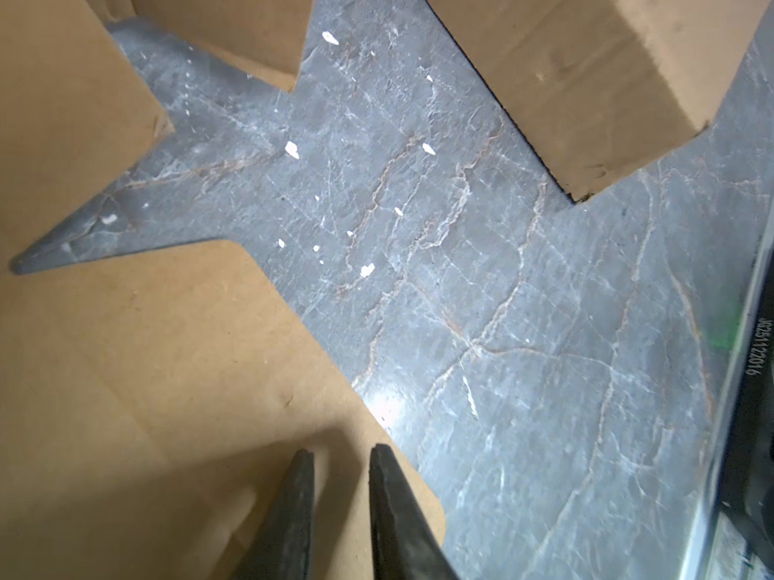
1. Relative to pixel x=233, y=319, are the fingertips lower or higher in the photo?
Lower
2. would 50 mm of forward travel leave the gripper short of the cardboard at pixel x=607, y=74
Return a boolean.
True
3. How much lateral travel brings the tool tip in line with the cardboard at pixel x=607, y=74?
Right: 103 mm
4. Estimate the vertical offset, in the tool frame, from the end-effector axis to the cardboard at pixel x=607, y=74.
Up: 96 mm
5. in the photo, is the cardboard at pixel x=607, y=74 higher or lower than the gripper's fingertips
Higher
